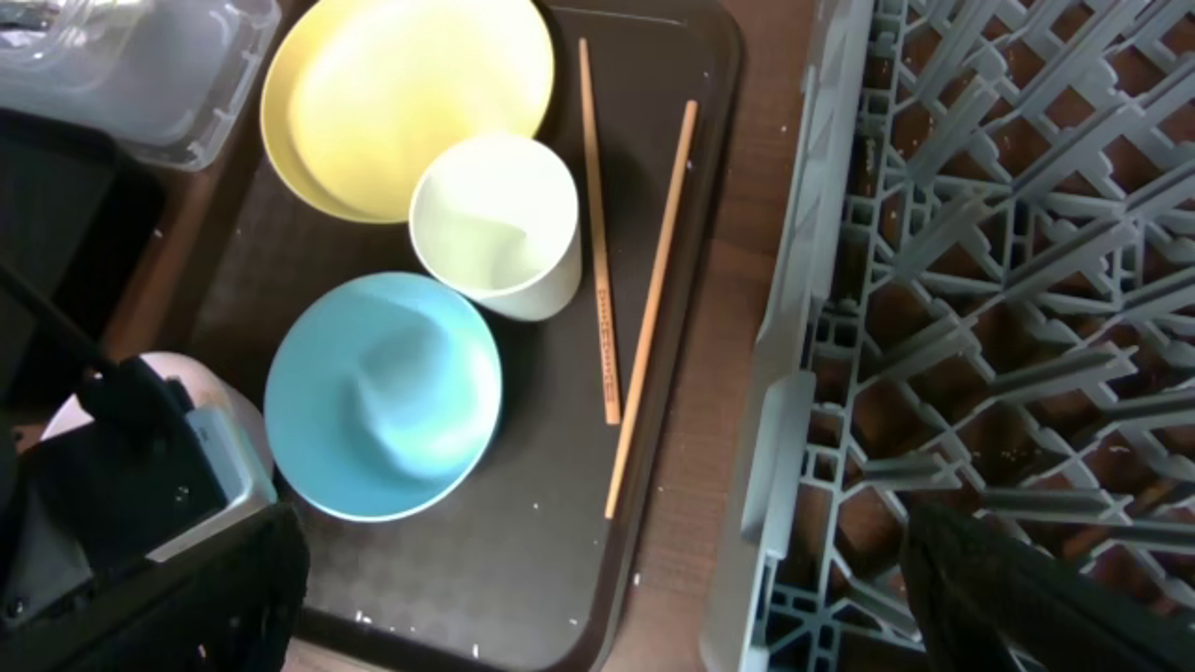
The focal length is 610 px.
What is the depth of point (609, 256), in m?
0.342
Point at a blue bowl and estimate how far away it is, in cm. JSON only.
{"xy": [383, 389], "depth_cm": 33.6}
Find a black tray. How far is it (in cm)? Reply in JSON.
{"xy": [478, 585], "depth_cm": 30.7}
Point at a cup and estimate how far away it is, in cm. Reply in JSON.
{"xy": [495, 232], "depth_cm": 33.9}
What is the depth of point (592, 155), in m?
0.355
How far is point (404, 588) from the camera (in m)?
0.311
